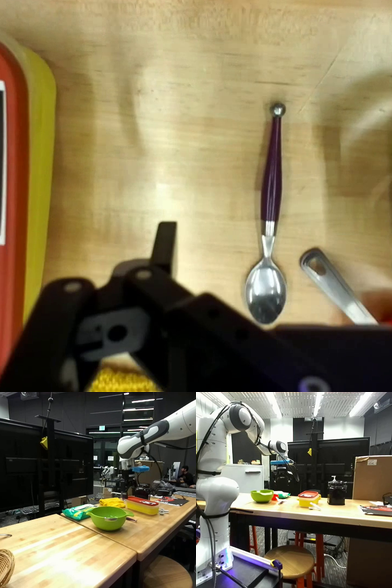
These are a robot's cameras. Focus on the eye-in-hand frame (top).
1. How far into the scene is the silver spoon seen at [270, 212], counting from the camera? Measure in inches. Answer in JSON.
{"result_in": 11.5}
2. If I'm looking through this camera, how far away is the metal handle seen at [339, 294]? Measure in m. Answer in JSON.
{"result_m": 0.302}
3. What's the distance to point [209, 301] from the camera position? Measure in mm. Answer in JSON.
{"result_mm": 95}
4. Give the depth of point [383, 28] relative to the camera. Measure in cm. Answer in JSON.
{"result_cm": 26.3}
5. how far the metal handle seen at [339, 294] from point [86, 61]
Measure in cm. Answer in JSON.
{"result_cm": 25.4}
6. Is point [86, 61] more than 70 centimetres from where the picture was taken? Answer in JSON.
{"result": false}
